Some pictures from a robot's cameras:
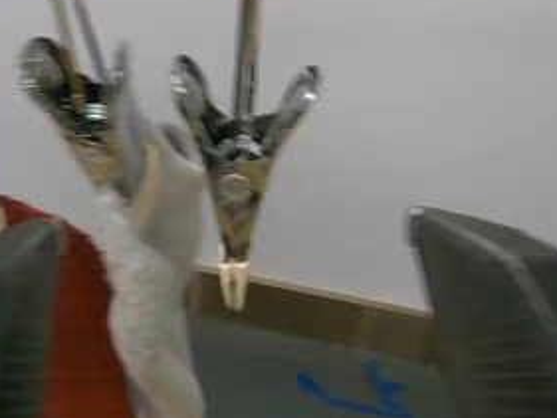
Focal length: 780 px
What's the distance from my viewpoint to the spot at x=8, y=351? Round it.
7 centimeters

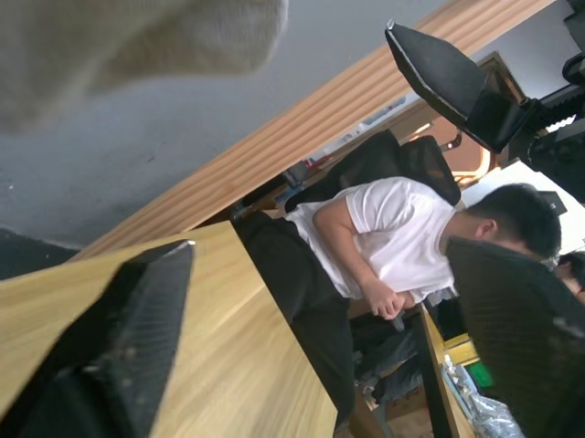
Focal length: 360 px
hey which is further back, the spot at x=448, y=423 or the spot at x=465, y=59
The spot at x=448, y=423

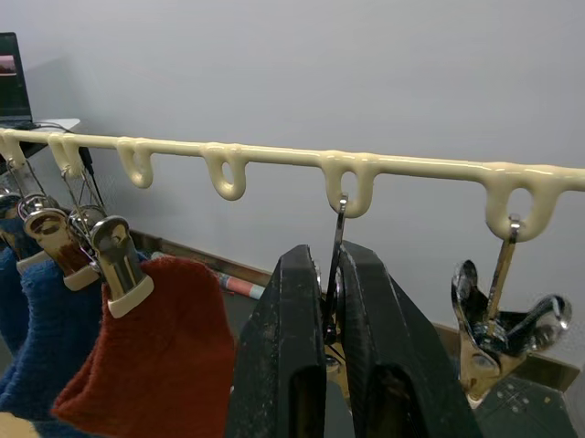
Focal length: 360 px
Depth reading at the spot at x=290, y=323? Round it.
7 centimeters

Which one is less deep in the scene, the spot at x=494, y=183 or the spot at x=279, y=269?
The spot at x=279, y=269

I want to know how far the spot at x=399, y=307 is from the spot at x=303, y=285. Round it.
2 centimeters

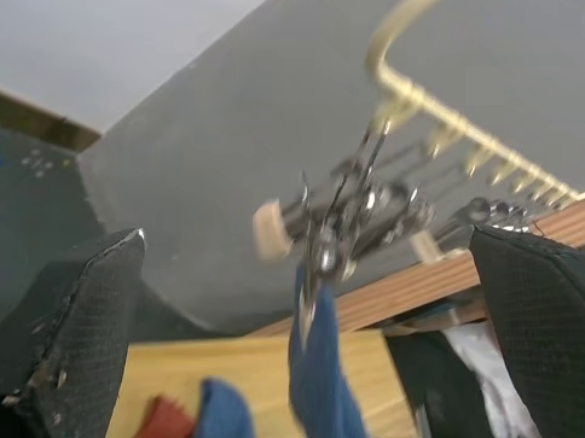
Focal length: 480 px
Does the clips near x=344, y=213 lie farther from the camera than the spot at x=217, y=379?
Nope

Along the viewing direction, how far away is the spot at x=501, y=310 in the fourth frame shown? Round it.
9 centimeters

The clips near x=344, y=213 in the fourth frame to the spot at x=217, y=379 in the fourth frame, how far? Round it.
25 centimeters

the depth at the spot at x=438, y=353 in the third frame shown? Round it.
6 centimeters

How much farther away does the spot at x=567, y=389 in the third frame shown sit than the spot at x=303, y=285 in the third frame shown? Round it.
82 centimeters

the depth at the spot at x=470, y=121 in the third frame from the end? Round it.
16 centimeters

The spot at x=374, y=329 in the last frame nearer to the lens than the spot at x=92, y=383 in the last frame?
Nope

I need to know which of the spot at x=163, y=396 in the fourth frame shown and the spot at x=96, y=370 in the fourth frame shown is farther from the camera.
The spot at x=163, y=396 in the fourth frame shown

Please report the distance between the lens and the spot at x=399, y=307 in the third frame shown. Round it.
7 centimeters

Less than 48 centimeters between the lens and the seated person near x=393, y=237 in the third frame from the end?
Nope

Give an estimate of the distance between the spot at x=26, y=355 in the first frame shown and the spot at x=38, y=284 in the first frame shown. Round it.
1 centimeter

